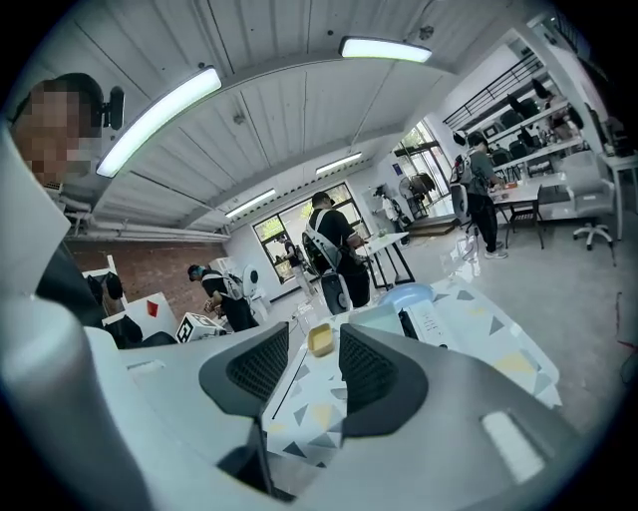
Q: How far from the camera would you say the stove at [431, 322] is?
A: 0.34 m
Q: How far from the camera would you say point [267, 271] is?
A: 4.31 m
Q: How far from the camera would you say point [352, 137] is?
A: 2.73 m
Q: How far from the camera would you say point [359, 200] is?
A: 4.17 m
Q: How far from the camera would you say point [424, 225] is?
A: 3.40 m
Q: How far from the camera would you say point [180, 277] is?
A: 2.31 m
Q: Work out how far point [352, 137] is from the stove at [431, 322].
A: 3.60 m
